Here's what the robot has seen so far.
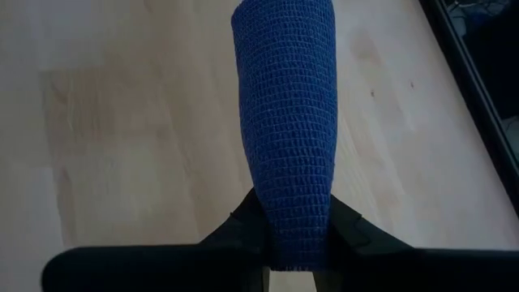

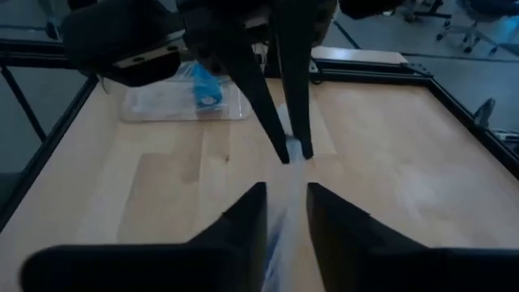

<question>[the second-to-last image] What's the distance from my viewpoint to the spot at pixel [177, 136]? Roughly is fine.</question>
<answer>Roughly 22 cm from the viewpoint.</answer>
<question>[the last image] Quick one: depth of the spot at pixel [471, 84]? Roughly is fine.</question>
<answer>Looks like 268 cm.</answer>
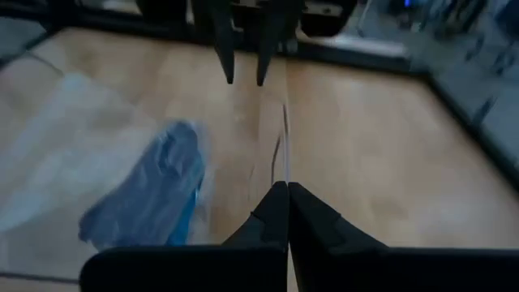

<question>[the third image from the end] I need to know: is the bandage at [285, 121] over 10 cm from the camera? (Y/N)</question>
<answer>N</answer>
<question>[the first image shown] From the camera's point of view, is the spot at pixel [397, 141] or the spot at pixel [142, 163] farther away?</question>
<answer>The spot at pixel [397, 141] sits farther back.</answer>
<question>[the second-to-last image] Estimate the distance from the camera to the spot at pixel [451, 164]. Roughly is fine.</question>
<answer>That's 44 cm.</answer>
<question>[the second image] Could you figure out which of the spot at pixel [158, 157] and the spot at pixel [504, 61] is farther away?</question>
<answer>My answer is the spot at pixel [504, 61].</answer>
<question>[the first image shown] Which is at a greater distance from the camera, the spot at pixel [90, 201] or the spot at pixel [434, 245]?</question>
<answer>The spot at pixel [434, 245] sits farther back.</answer>
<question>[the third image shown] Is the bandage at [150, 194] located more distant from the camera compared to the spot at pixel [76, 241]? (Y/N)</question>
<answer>N</answer>
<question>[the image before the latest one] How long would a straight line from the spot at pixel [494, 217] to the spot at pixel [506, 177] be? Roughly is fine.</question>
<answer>11 cm</answer>
